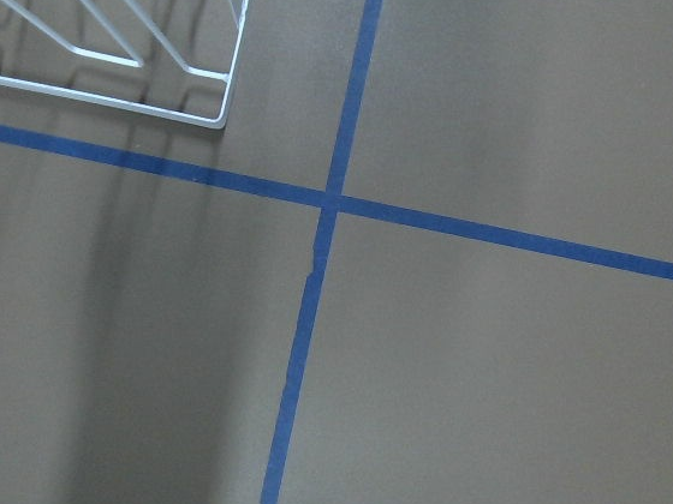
What's the distance from my viewpoint to pixel 589,94?

33.9 centimeters

Distance of pixel 404,101 from the lens?

33.3 centimeters

Give me the depth of pixel 672,95.

34.1 centimeters

please estimate depth for pixel 273,393

32.6 centimeters

Pixel 381,261 from pixel 273,393, distance?

10.1 centimeters

